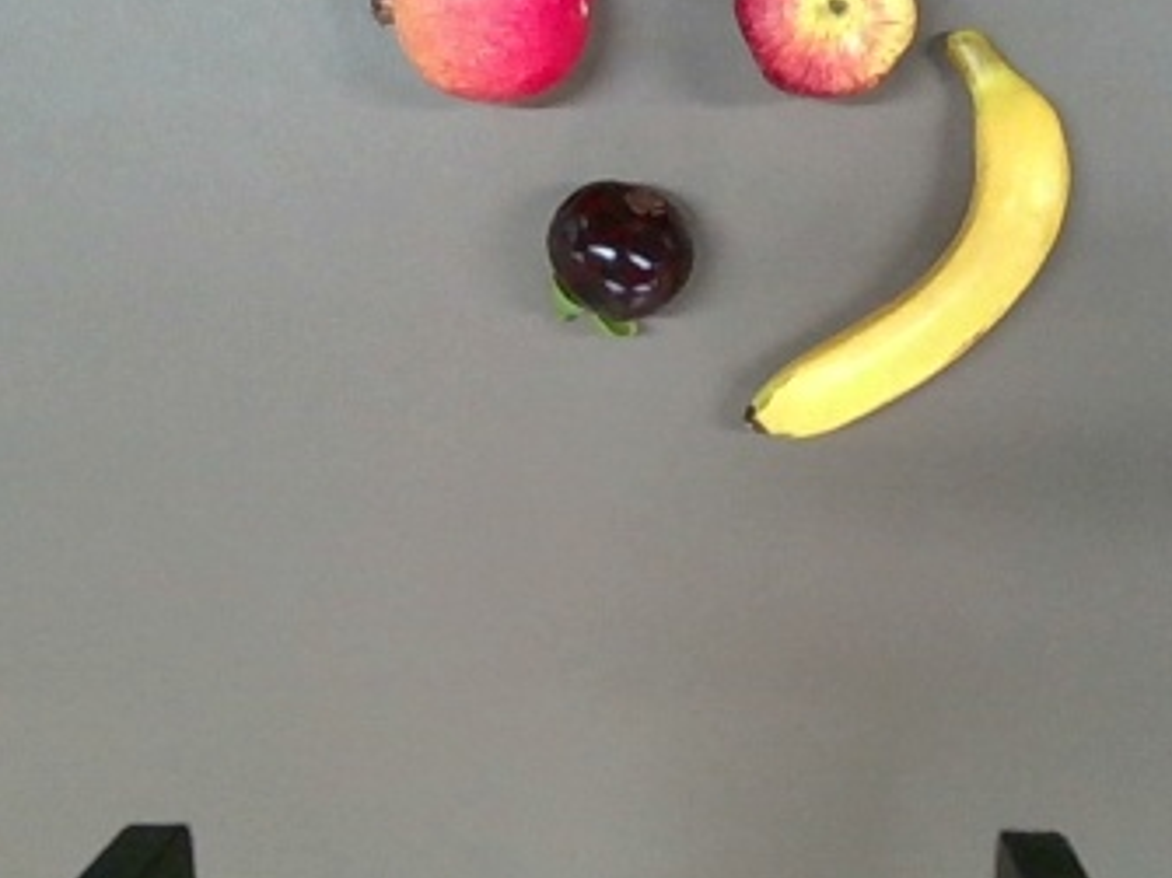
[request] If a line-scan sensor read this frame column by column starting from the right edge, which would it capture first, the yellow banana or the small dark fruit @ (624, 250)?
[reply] the yellow banana
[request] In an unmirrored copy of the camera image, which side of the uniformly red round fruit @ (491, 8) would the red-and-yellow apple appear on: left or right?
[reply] right
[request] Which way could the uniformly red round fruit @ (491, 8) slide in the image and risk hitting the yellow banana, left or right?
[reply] right
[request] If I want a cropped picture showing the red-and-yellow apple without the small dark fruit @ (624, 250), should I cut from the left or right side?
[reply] left
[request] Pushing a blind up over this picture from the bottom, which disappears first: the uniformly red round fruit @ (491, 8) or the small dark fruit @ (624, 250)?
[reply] the small dark fruit
